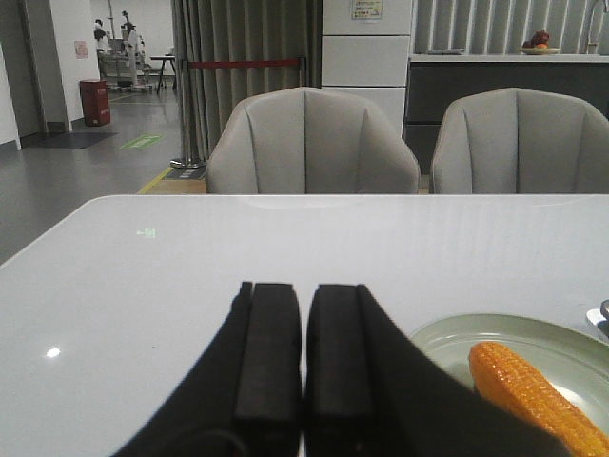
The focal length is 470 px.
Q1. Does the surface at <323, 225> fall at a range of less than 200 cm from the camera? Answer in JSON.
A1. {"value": true}

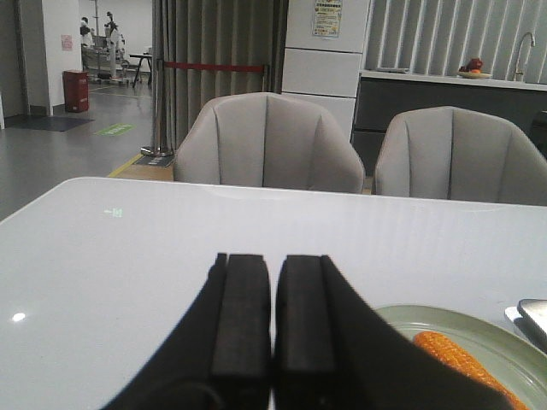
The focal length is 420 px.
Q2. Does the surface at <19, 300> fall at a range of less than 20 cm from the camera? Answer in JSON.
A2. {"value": false}

